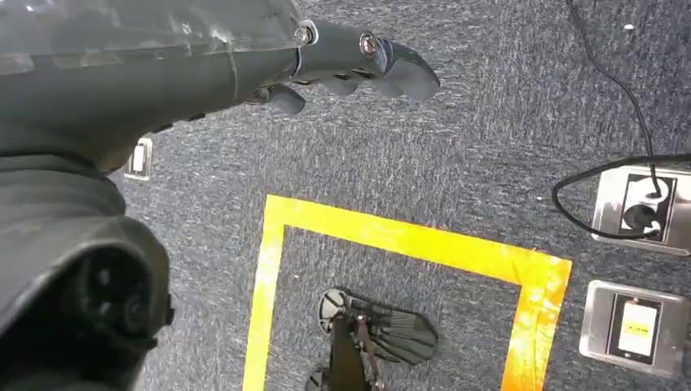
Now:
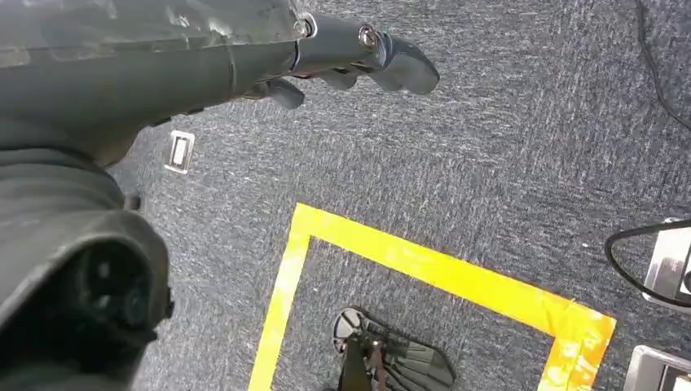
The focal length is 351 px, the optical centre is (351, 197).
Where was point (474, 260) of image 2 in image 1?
[443, 226]
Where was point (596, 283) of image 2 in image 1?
[552, 232]
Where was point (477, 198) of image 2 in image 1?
[439, 167]
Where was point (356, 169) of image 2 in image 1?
[321, 154]
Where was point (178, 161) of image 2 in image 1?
[138, 168]
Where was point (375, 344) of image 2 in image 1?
[360, 318]
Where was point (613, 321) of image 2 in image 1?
[570, 263]
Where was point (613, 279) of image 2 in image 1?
[567, 226]
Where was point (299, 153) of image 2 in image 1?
[262, 145]
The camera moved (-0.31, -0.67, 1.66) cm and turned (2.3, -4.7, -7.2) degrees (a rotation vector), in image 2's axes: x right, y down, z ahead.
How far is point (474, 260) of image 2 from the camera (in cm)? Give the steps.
Match in image 1: (443, 226)
Lens distortion: small
Corrected for the turn = (443, 226) rotated by (-2.3, 4.7, 7.2) degrees = (470, 255)
Parallax in y = 255 - 260 = -5 px, too small to triangulate
Estimated depth ≈ 55.6 cm
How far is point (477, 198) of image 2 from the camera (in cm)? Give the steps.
Match in image 1: (439, 167)
Lens distortion: small
Corrected for the turn = (439, 167) rotated by (-2.3, 4.7, 7.2) degrees = (472, 194)
Parallax in x = 472 - 477 = -5 px, too small to triangulate
Estimated depth ≈ 55.9 cm
